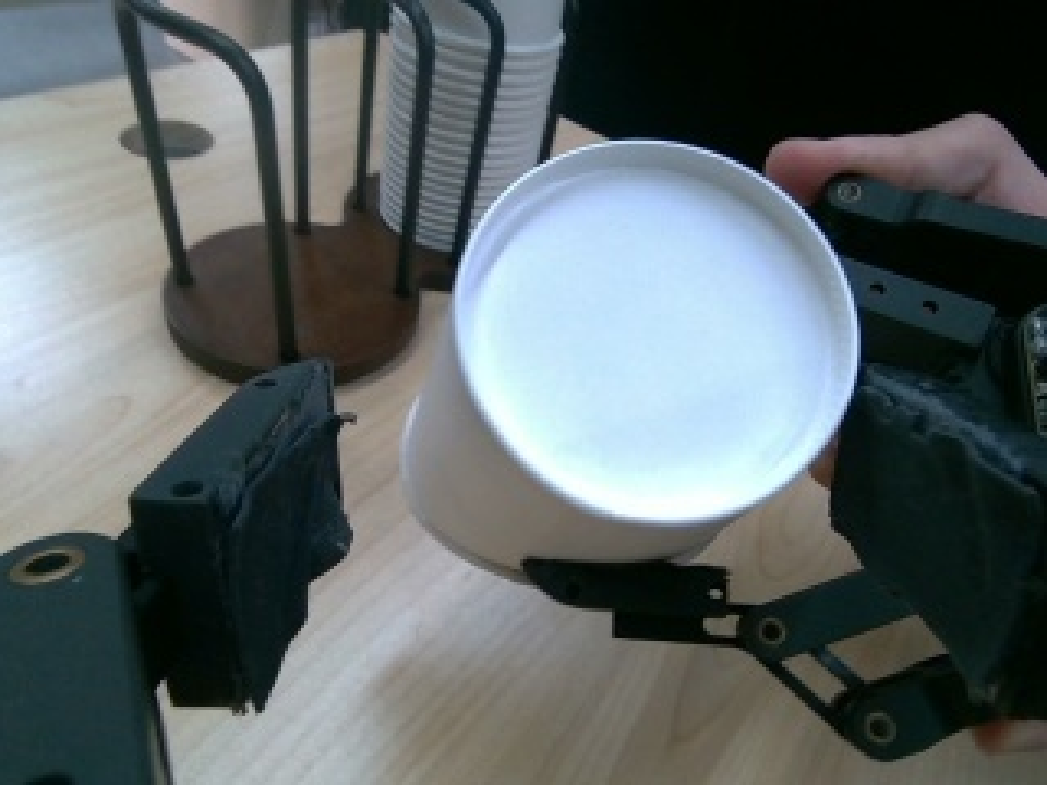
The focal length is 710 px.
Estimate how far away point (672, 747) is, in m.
0.20
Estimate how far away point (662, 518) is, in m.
0.09
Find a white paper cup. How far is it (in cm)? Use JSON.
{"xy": [639, 384], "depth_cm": 9.9}
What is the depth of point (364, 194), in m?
0.36
